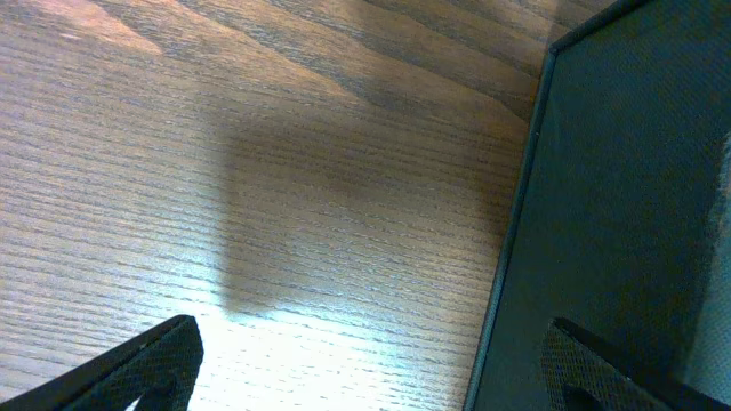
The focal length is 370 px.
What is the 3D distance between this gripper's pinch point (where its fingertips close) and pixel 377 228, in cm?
5.7

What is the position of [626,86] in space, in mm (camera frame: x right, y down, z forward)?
(72, -34, 103)

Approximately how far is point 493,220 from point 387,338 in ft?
0.212

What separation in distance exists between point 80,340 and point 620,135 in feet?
0.632

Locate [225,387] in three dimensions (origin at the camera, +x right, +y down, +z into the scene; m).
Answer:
(-0.056, 0.071, 0.144)

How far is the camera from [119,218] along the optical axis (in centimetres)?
13.5

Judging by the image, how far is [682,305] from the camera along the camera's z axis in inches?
2.89

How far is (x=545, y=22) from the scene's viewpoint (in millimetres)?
149

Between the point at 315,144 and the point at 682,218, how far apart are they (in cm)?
11.1

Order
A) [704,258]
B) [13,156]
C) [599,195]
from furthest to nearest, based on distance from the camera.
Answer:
1. [13,156]
2. [599,195]
3. [704,258]

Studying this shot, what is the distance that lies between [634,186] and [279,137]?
0.113 metres

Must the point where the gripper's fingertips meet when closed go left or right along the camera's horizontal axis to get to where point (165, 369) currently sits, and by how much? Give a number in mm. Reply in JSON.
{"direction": "left", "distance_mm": 44}

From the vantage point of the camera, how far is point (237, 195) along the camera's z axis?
14.0 cm

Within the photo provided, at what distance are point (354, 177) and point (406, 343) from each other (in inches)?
2.78

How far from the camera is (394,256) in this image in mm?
148

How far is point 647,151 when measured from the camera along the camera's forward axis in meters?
0.090

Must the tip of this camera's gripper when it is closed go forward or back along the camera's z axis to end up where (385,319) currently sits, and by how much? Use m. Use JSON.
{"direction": "forward", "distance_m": 0.055}

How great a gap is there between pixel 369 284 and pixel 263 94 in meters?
0.084

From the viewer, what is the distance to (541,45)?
0.150m

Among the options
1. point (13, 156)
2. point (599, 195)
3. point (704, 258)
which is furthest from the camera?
point (13, 156)

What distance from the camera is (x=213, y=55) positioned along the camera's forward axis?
0.445 feet

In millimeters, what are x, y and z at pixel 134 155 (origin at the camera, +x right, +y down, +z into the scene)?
(-86, -19, 135)

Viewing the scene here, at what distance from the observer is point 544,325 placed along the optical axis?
4.59 inches

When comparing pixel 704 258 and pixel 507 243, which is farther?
pixel 507 243

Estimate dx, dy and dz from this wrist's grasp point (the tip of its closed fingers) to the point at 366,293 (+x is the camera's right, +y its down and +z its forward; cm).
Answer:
(0.0, 0.1, 5.3)

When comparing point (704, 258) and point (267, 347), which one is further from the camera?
point (267, 347)
